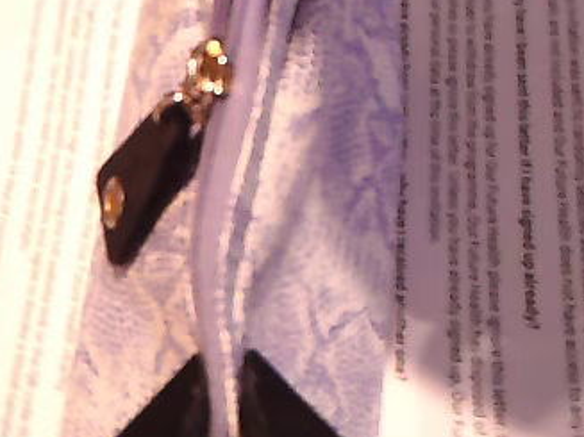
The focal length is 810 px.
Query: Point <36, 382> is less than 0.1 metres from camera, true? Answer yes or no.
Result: no
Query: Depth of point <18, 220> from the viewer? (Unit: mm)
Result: approximately 217 millimetres
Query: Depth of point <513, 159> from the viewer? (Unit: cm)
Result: approximately 22.0 centimetres
